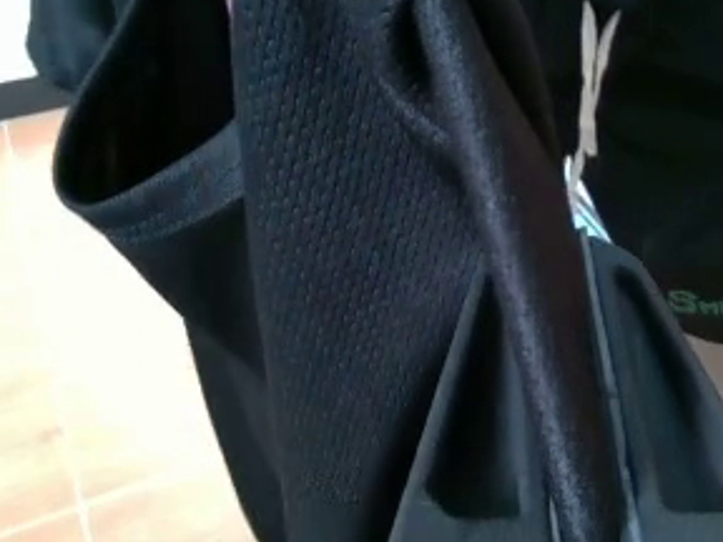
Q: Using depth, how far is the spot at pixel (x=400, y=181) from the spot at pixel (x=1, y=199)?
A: 169.1 cm
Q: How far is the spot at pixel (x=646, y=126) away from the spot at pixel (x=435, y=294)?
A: 56.4 cm
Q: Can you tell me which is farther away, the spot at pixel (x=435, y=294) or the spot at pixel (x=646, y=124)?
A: The spot at pixel (x=646, y=124)
